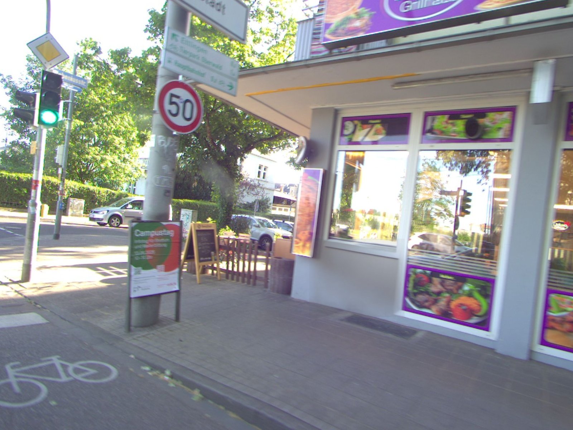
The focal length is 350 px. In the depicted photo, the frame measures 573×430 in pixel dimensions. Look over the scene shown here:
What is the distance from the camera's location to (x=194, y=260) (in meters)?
7.23

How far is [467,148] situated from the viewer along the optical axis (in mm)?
4751

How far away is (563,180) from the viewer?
4.12 m

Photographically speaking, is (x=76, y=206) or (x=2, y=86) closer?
(x=76, y=206)

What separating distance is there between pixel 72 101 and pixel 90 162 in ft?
42.6

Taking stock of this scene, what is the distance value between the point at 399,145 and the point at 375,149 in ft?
1.23

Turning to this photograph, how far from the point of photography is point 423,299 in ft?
16.1

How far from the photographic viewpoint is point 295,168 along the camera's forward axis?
26.3 m

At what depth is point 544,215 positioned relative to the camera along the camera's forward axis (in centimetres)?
409

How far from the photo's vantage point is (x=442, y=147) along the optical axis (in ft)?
16.2

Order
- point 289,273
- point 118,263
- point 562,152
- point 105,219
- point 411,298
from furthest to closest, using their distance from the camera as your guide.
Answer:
1. point 105,219
2. point 118,263
3. point 289,273
4. point 411,298
5. point 562,152

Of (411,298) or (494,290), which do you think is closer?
(494,290)

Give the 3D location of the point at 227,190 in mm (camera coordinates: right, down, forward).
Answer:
(-2505, -1004, 15299)

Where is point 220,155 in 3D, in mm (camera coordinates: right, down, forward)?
(-2583, -2256, 14080)

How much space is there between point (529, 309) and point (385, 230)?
15.3 feet

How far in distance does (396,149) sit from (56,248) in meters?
8.95

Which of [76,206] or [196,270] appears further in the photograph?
[76,206]

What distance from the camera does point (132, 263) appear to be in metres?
8.40

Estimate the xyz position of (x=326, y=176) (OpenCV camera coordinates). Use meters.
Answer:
(0.66, -0.62, 5.84)

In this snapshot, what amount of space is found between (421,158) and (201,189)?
105ft

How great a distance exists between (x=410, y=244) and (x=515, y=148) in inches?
70.6

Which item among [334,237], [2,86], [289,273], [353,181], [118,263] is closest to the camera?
[334,237]

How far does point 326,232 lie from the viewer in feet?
19.5
